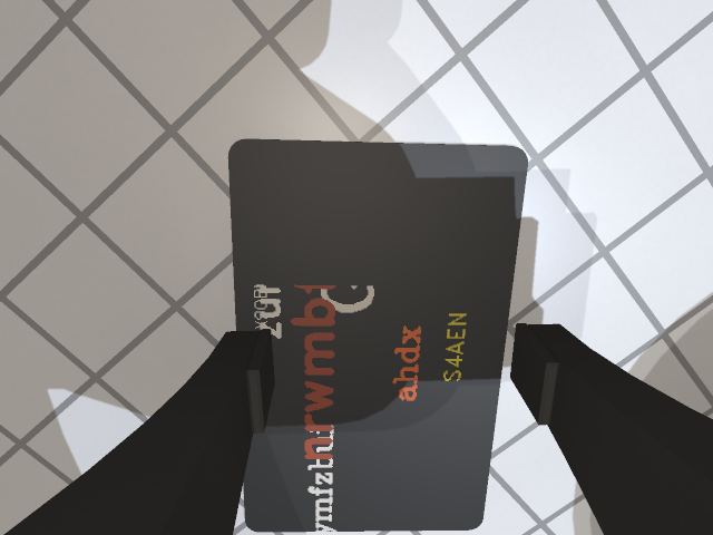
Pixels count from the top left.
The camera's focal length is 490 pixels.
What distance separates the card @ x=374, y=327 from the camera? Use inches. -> 3.8
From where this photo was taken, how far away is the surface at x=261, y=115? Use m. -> 0.086
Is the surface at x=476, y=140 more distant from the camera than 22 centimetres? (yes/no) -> No
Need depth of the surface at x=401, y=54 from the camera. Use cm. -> 8.4
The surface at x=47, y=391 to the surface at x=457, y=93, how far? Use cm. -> 9.9
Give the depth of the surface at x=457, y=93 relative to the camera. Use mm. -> 86
